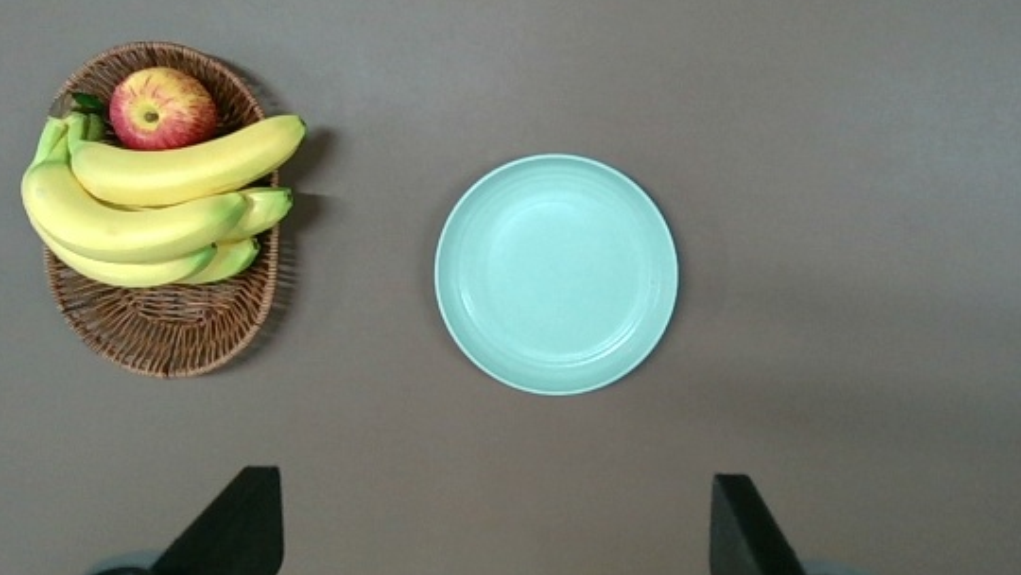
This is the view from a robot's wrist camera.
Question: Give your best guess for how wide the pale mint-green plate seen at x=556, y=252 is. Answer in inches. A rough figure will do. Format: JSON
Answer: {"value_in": 8}

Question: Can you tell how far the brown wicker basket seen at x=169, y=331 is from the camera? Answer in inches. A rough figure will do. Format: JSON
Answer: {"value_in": 25}

